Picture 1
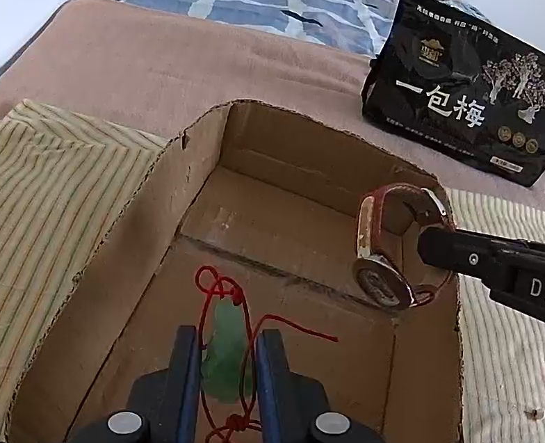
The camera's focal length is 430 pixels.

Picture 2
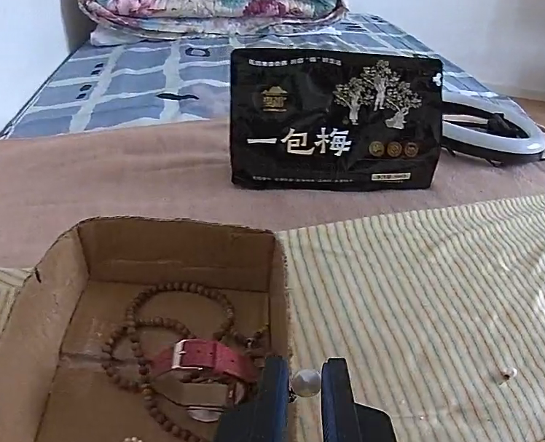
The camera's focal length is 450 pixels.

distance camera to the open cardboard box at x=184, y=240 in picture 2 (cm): 33.6
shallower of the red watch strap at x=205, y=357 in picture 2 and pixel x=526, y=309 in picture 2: red watch strap at x=205, y=357 in picture 2
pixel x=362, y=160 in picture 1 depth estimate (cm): 29.5
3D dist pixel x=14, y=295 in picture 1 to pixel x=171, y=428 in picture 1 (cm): 18.7
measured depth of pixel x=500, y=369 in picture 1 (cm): 26.3
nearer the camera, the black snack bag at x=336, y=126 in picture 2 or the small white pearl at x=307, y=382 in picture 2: small white pearl
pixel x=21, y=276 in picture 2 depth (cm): 35.6
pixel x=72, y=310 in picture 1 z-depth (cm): 15.9
